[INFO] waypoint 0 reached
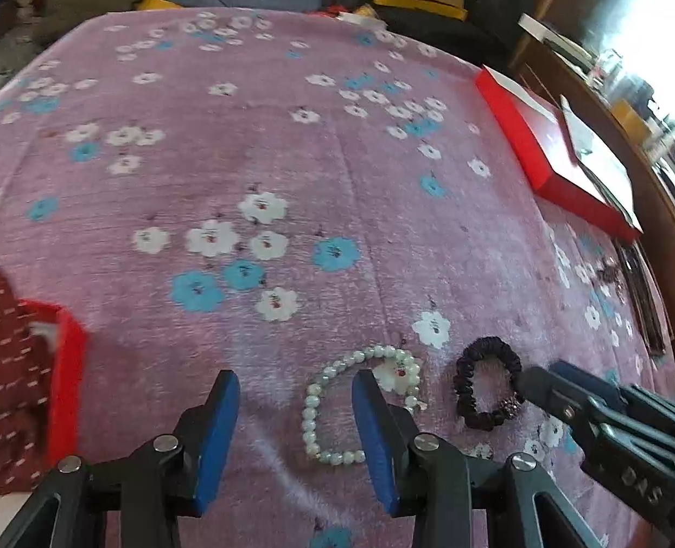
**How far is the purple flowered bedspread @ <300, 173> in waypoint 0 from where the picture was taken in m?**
around 0.211 m

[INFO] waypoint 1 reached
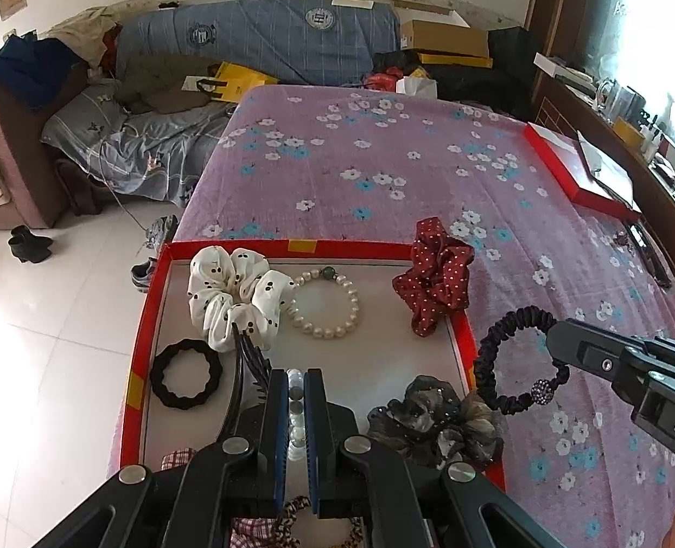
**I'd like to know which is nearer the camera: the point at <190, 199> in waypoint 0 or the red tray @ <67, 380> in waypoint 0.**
the red tray @ <67, 380> in waypoint 0

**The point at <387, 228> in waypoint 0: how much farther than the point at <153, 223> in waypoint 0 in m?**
around 0.044 m

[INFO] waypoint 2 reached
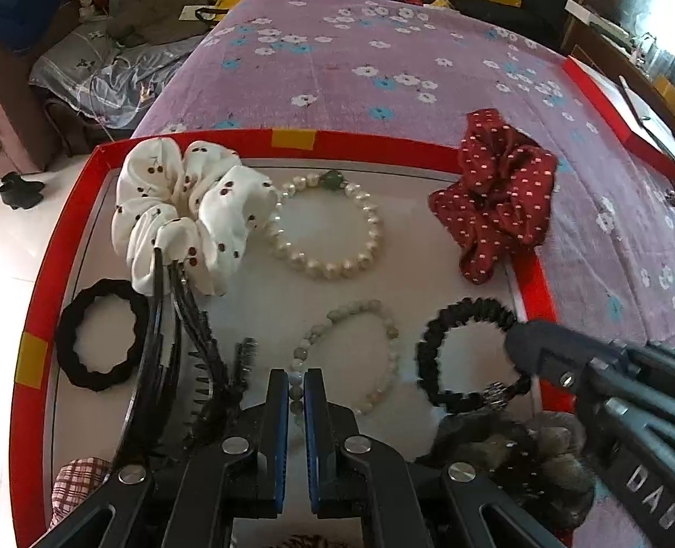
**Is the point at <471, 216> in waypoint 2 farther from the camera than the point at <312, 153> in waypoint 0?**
nope

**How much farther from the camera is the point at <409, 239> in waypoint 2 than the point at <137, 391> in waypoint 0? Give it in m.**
0.065 m

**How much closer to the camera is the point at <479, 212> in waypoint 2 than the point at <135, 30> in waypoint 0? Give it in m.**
0.103 m

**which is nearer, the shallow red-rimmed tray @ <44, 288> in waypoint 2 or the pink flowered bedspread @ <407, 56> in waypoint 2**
the shallow red-rimmed tray

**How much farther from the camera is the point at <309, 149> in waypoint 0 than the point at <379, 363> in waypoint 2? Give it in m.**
0.074 m

